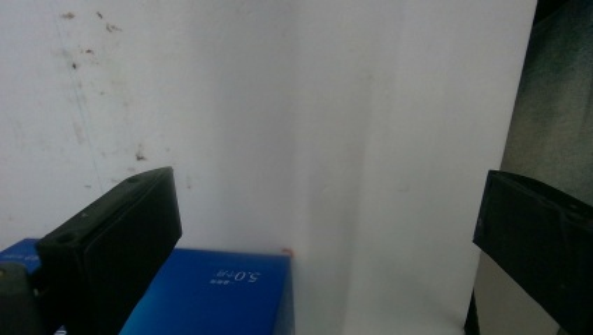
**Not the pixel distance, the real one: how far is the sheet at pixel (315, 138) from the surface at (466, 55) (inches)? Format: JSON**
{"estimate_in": 4.1}

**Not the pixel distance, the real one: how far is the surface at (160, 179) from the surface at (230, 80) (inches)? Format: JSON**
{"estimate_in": 5.2}

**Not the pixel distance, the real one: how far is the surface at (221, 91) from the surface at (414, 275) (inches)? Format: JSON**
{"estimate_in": 7.9}

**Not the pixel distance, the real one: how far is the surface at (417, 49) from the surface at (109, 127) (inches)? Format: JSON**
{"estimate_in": 8.6}

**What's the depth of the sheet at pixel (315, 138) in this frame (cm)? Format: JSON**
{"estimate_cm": 20.7}

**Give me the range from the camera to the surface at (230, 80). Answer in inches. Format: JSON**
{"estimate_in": 7.9}

